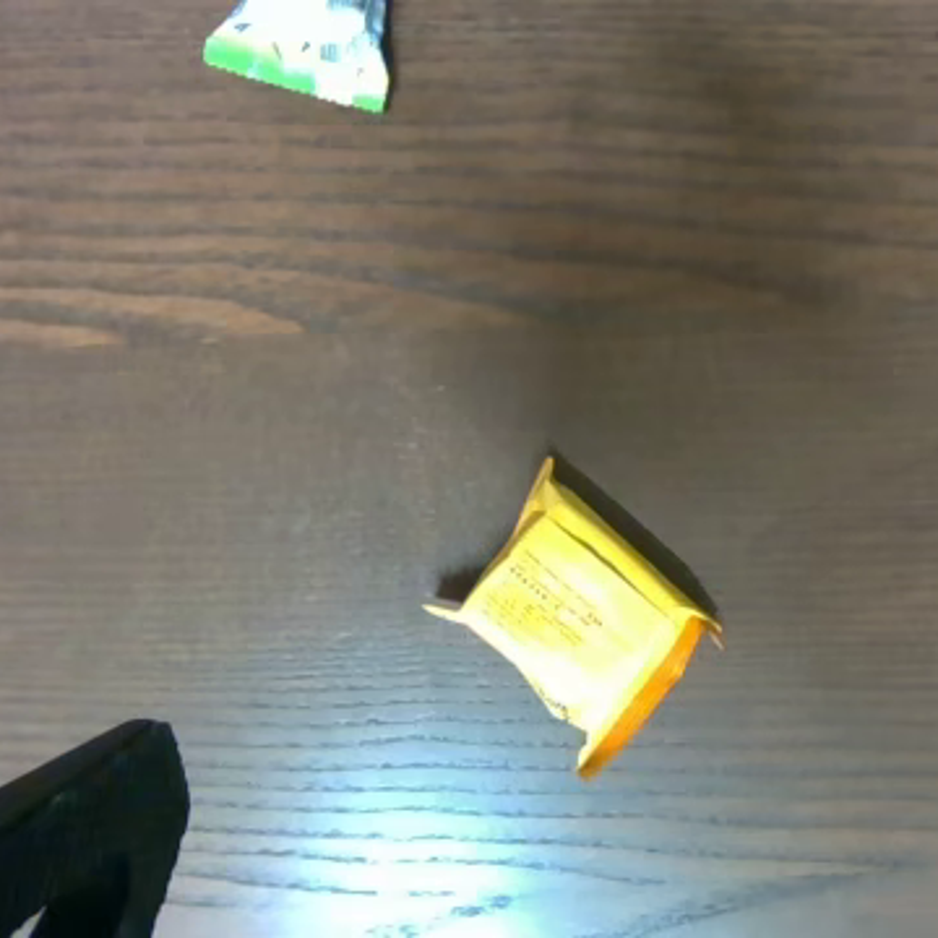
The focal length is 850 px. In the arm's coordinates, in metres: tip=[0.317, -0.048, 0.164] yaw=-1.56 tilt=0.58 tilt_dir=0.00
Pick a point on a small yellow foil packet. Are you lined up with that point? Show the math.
Small yellow foil packet: at (574, 608)
Going straight down, the gripper lands at: (556, 654)
Offset right in the picture ~ 0.005 m
Offset up in the picture ~ 0.014 m
Picture right, in the arm's axes = (cos(yaw), sin(yaw)) = (cos(-1.56), sin(-1.56)) = (0.011, -1.000)
Picture up, in the arm's axes = (-sin(yaw), cos(yaw)) = (1.000, 0.011)
Move = offset right * picture right + offset up * picture up = 0.005 * (0.011, -1.000) + 0.014 * (1.000, 0.011) = (0.014, -0.005) m
Target = tip + move = (0.317, -0.048) + (0.014, -0.005) = (0.331, -0.053) m
Length of the move = sqrt(0.014**2 + (-0.005)**2) = 0.015 m
Lined up (within 0.02 m)? 0.015 < 0.02, so yes
